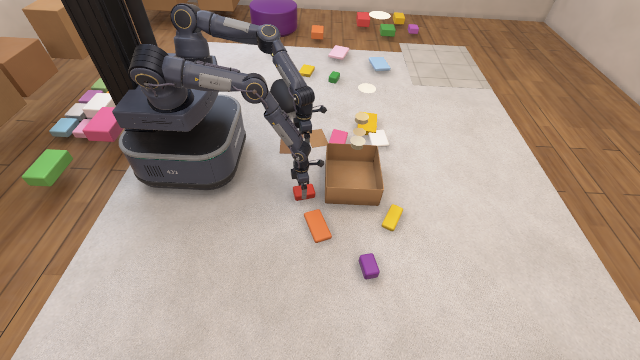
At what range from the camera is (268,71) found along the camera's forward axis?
2.252 metres

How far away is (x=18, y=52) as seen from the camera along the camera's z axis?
1.483 metres

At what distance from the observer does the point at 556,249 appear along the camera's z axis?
1350mm

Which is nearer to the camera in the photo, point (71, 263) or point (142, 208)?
point (71, 263)

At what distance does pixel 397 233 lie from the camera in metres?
1.370

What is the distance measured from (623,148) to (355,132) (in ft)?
5.652

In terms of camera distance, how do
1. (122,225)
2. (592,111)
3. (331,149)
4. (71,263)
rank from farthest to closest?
(592,111), (331,149), (122,225), (71,263)

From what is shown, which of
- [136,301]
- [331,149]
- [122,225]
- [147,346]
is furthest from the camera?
[331,149]

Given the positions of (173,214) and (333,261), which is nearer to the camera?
(333,261)

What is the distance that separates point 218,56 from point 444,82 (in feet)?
5.556

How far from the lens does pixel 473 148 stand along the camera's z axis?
1777 millimetres

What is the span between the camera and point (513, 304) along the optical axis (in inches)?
46.42

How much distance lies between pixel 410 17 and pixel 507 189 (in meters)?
2.229

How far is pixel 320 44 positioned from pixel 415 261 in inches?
78.70

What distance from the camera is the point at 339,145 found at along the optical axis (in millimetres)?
1586

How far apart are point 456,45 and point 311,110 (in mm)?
2048

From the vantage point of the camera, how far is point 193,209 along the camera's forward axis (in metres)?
1.409

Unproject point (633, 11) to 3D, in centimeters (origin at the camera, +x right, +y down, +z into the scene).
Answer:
(225.6, -121.3, 223.9)

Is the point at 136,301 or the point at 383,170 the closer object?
the point at 136,301

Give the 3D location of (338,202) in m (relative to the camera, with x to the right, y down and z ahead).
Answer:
(0.087, 0.105, 1.455)

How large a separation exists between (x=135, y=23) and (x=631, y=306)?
2.122 metres

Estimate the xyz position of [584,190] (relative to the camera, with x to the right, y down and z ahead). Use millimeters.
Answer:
(1359, 54, 1599)

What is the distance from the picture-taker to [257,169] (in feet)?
5.227
